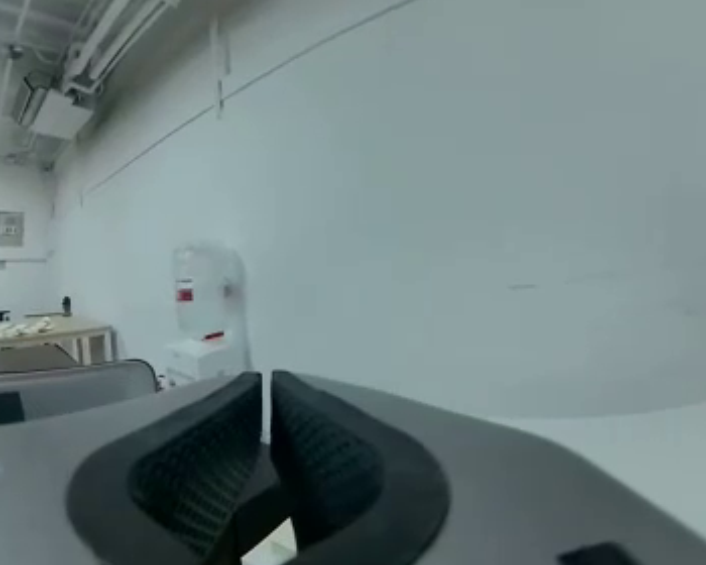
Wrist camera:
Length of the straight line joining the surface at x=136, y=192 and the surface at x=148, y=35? I get 1.33 metres.
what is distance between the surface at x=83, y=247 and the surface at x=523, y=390 My estimate is 3.76 metres.
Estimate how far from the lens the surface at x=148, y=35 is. The surface at x=148, y=35 sits about 1.52 metres away.
